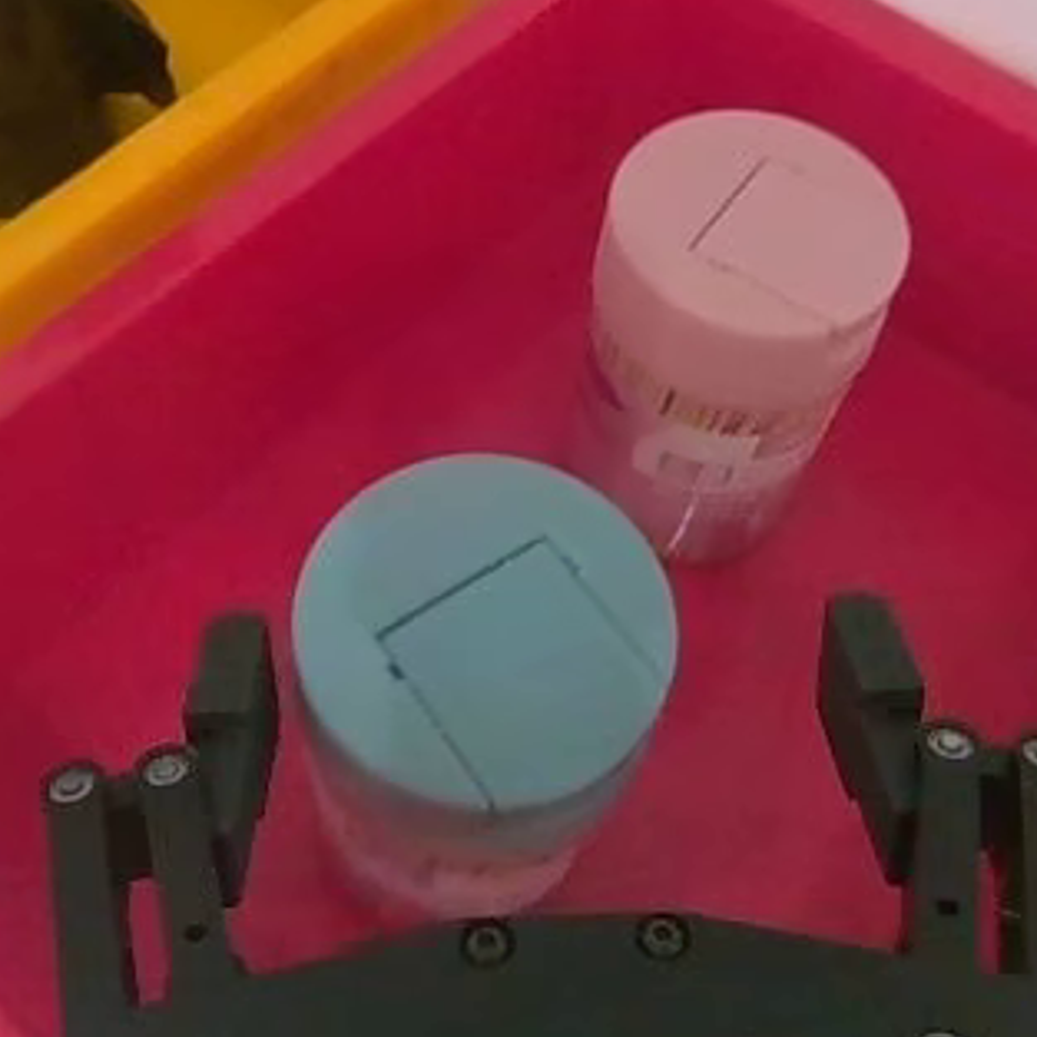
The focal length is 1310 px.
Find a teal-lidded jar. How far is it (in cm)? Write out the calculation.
Pixel: (478, 611)
Edges: (301, 699), (675, 668)
Span in pixels = √((675 − 301)² + (699 − 668)²) = 375 px
Real span ≈ 4.6 cm
Depth = focal length × real span ÷ span in pixels = 1310 × 4.6 ÷ 375 = 16.1 cm
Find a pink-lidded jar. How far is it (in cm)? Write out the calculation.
Pixel: (750, 256)
Edges: (594, 281), (845, 385)
Span in pixels = √((845 − 594)² + (385 − 281)²) = 272 px
Real span ≈ 4.4 cm
Depth = focal length × real span ÷ span in pixels = 1310 × 4.4 ÷ 272 = 21.2 cm
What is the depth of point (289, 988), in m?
0.111
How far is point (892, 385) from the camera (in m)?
0.287
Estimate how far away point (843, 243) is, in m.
0.208
